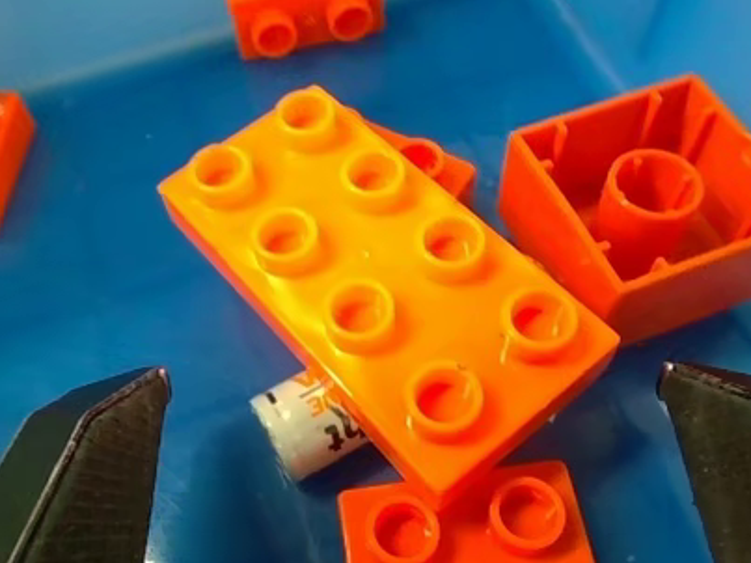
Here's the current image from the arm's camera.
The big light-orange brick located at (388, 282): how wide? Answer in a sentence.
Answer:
The estimated width of the big light-orange brick located at (388, 282) is 3 cm.
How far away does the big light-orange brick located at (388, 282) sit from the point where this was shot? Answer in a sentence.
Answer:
The distance between the lens and the big light-orange brick located at (388, 282) is 10 cm.
